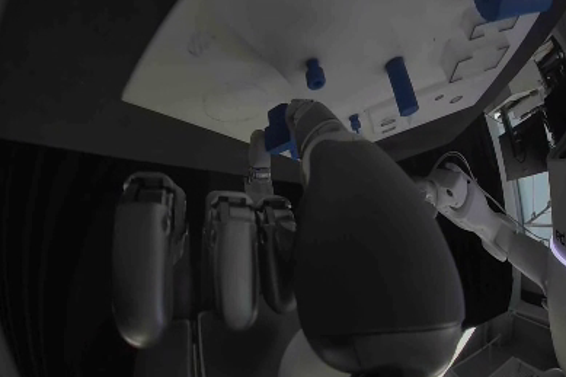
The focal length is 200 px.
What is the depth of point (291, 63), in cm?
12.6
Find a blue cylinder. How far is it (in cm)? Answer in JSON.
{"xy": [405, 98], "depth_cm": 13.3}
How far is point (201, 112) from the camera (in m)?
0.176
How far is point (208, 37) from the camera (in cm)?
10.4
